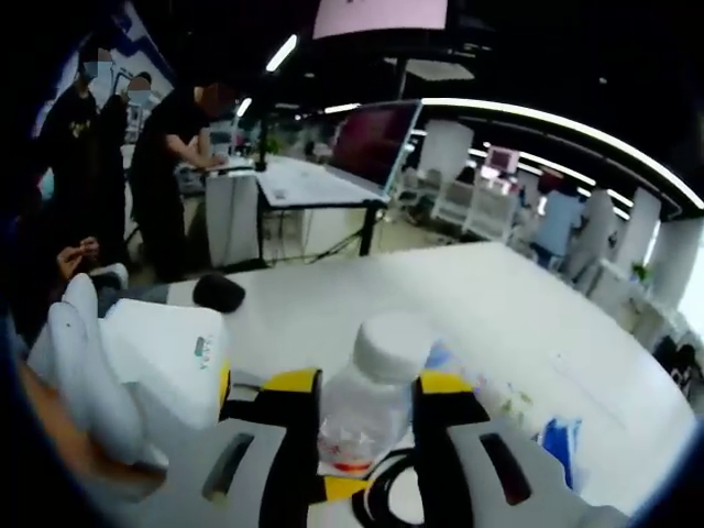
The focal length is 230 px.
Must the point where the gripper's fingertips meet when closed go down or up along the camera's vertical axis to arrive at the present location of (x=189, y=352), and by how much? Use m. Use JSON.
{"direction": "up", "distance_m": 0.026}

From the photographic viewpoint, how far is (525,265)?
771 mm

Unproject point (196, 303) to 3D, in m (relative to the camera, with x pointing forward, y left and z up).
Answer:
(0.308, 0.273, -0.056)

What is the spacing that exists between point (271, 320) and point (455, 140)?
17.027 feet

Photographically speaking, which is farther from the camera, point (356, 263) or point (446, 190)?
point (446, 190)

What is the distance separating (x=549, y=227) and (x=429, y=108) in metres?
3.985

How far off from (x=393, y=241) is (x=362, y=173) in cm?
229.7

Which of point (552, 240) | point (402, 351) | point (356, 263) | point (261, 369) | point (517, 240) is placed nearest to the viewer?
point (402, 351)

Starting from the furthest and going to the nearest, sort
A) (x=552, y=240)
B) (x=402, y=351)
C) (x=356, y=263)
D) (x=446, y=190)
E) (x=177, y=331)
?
(x=446, y=190), (x=552, y=240), (x=356, y=263), (x=402, y=351), (x=177, y=331)

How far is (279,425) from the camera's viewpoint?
6.3cm

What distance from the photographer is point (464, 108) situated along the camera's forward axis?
407.4 centimetres

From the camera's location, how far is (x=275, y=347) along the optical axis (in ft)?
0.929

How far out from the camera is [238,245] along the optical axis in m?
1.595

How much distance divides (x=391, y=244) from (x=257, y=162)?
182.7 cm

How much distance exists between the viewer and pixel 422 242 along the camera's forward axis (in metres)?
2.989

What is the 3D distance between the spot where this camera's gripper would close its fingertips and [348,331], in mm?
215

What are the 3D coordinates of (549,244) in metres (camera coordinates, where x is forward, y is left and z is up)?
(1.860, -1.935, 0.253)

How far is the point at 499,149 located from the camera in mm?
2722

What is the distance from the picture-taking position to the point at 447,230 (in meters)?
3.045

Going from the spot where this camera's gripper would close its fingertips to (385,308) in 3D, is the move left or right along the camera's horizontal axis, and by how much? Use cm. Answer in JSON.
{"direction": "right", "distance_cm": 2.7}

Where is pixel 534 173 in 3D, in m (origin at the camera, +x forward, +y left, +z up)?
(4.149, -4.080, 2.293)

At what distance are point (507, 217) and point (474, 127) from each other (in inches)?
157.20

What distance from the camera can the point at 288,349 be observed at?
28.4 centimetres

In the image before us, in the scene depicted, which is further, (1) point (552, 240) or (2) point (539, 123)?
(2) point (539, 123)

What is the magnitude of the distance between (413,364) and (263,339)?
260 millimetres

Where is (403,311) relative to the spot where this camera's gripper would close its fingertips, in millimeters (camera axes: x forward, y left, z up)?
(275, -58, -20)
